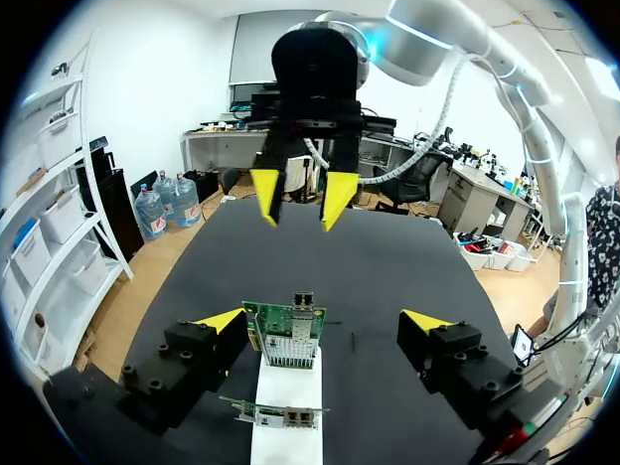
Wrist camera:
### Checking: how far is point column 245, row 237 from my camera right now? Answer in a sentence.
The depth is 0.46 m.

### Point column 376, row 82 to point column 435, row 398, how far? Tell me briefly.
Around 3.06 m.

### The small silver metal optical module at column 304, row 300 is how far from the camera? Tell me briefly.
Roughly 0.16 m from the viewpoint.

### For point column 479, row 255 and point column 435, row 398, whose distance to the camera is larger? Tell me briefly.
Point column 479, row 255.

### I wonder if point column 228, row 85 is further away from the camera than point column 376, row 82.
yes

### how far the small silver metal optical module at column 304, row 300 from point column 245, row 237
Tell me briefly.
~0.33 m

